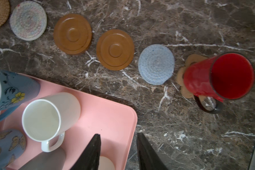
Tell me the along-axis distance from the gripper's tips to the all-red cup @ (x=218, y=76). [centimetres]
It's 16.3 centimetres.
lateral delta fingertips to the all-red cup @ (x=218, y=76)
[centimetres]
About 25.8 centimetres right.
